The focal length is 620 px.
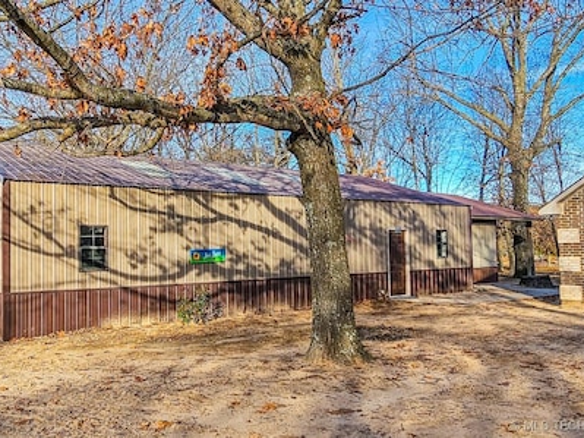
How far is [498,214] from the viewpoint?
23.0 meters

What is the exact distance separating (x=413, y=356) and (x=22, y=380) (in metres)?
5.00

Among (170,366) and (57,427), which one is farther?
(170,366)

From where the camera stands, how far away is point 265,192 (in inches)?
581

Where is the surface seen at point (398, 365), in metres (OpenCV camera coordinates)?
(1.30, 1.80, 7.77)

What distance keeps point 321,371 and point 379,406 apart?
1552 mm

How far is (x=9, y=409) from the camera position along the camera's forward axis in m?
5.81

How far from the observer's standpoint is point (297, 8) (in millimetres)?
8003

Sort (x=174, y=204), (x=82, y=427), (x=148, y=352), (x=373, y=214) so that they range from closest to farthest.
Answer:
(x=82, y=427) → (x=148, y=352) → (x=174, y=204) → (x=373, y=214)

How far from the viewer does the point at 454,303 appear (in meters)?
16.3

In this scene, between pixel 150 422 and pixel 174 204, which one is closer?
pixel 150 422

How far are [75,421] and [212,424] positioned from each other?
126 cm

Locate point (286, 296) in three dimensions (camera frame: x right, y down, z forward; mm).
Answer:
(-157, 1893, 15159)

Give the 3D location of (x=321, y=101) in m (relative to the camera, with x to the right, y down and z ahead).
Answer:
(0.31, -1.27, 6.79)

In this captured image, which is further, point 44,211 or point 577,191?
point 577,191

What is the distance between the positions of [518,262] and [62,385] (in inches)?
772

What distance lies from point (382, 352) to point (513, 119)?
17.2 m

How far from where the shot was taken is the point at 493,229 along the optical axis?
24109 millimetres

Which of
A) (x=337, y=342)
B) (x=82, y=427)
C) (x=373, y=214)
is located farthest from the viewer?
(x=373, y=214)

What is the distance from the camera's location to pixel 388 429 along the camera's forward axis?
5.09m

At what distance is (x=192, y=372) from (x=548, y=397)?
3866 millimetres

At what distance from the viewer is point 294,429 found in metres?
5.08

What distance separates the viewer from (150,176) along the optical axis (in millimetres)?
13665
